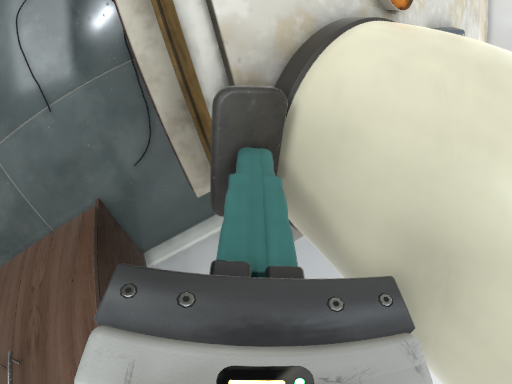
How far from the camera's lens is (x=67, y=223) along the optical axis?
779mm

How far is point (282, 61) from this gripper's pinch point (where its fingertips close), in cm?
8.2

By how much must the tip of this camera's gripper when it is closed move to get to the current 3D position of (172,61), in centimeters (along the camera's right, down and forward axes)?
(-9.7, -13.1, 9.0)

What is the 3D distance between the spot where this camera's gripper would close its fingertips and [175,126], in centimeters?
18.0

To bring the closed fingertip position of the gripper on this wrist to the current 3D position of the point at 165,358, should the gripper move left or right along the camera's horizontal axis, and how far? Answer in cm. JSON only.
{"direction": "left", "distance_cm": 1.7}

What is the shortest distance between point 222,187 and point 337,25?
0.154 metres

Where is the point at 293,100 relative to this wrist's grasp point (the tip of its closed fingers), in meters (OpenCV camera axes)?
(0.027, -0.042, 0.000)

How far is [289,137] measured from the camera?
0.172 metres

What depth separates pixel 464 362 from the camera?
0.234ft

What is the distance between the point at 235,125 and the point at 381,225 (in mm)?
100

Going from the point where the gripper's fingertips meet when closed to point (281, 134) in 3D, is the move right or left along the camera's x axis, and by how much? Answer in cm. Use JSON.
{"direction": "right", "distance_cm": 1.8}

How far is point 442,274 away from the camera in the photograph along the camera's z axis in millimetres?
85

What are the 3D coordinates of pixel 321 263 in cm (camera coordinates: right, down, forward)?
(25.6, 27.9, 93.6)

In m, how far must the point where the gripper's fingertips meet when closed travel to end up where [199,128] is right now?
0.182

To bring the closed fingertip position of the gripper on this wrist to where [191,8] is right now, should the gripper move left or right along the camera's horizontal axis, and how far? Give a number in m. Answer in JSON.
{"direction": "left", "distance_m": 0.040}

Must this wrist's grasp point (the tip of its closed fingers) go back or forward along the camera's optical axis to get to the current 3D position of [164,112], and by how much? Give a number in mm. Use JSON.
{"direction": "forward", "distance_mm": 118}

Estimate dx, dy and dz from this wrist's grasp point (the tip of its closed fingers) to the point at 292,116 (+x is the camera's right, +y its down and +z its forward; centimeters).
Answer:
(2.6, -3.0, 0.1)

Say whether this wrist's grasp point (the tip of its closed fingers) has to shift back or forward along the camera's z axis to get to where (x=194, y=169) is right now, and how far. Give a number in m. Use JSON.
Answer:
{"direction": "forward", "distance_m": 0.182}

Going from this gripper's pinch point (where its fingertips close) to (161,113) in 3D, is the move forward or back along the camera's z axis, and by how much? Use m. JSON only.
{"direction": "forward", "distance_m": 0.117}

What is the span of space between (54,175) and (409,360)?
3.529 feet
